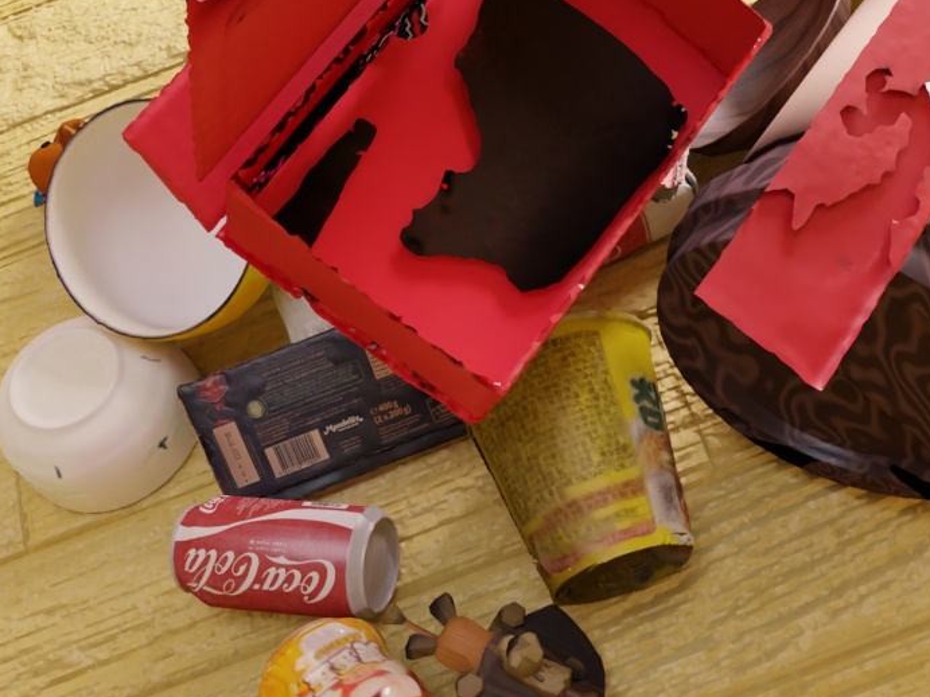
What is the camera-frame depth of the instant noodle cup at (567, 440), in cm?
55.5
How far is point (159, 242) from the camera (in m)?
0.596
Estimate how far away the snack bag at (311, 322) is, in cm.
65.0
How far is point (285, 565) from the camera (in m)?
0.554
